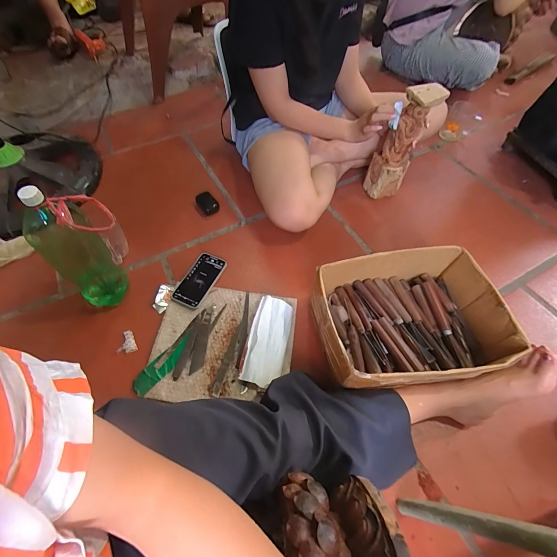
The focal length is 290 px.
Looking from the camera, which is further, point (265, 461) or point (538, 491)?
point (538, 491)

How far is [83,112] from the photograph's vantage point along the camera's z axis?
95.0 cm

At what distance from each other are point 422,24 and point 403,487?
59.01 inches

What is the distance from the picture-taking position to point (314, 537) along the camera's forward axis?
321 millimetres

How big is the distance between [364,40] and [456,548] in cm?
188.4

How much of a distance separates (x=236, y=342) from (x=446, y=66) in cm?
124.2

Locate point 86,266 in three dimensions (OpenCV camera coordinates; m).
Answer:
(-0.419, -0.026, 0.598)

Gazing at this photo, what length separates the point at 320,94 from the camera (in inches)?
35.29

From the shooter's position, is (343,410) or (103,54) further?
(103,54)

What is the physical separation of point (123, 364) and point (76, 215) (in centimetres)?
32.5

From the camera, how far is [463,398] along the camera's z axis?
0.556m

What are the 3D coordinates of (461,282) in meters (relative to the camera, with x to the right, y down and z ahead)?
(0.380, 0.007, 0.659)

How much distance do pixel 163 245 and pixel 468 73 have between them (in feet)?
3.884

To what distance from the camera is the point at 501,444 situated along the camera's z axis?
0.598 metres

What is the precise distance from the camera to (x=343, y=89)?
89.0 centimetres

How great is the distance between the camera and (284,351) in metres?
0.637

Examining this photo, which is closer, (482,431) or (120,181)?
(482,431)

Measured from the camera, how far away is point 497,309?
59.0cm

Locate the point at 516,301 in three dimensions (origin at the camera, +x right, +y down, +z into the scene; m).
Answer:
(0.558, 0.054, 0.755)

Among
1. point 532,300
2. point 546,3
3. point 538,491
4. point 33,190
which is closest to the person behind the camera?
point 33,190

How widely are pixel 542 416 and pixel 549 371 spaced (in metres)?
0.177

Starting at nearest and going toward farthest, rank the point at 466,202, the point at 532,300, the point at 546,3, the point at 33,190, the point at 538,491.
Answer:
the point at 33,190, the point at 538,491, the point at 532,300, the point at 466,202, the point at 546,3

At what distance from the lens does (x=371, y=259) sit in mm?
622
